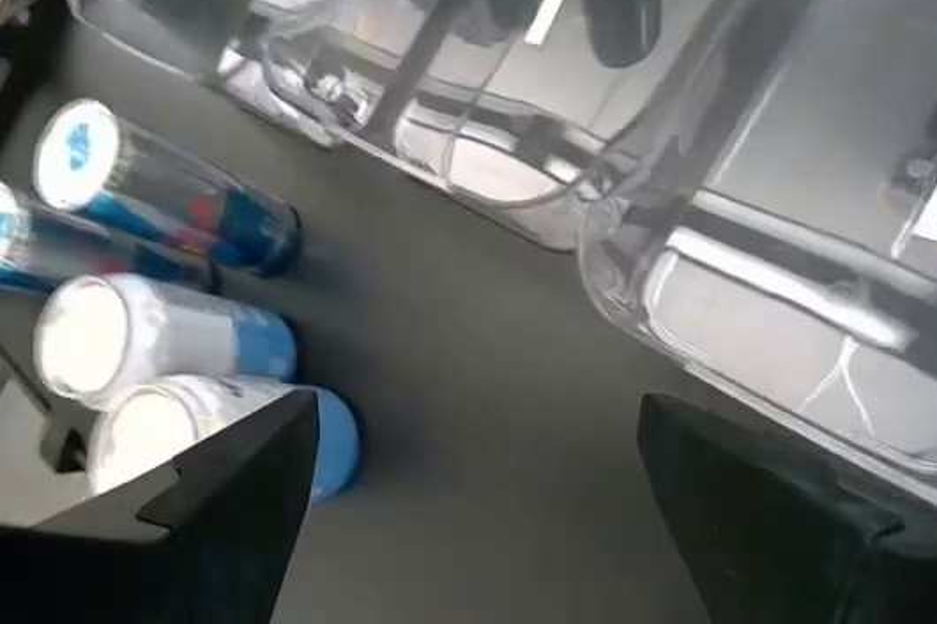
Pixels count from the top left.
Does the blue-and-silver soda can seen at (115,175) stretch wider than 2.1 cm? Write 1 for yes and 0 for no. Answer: 1
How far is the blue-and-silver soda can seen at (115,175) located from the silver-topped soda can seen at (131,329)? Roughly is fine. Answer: 7 cm
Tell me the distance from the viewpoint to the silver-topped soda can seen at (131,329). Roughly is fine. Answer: 25 cm
